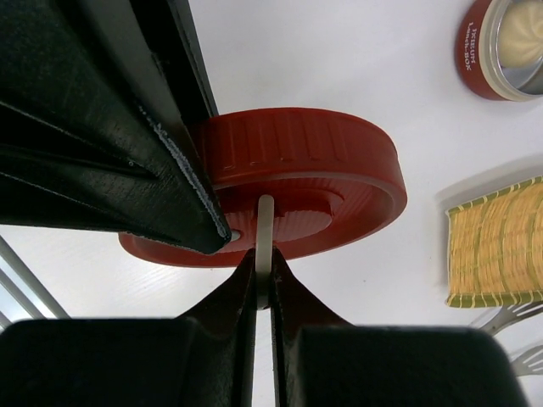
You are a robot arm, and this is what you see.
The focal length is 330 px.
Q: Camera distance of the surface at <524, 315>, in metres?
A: 0.419 metres
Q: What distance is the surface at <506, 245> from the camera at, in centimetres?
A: 41.7 centimetres
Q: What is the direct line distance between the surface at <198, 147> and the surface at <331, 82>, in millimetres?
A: 272 millimetres
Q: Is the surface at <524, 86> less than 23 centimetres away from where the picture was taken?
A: no
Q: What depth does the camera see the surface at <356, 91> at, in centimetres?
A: 33.6 centimetres
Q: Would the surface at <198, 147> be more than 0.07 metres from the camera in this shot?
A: yes
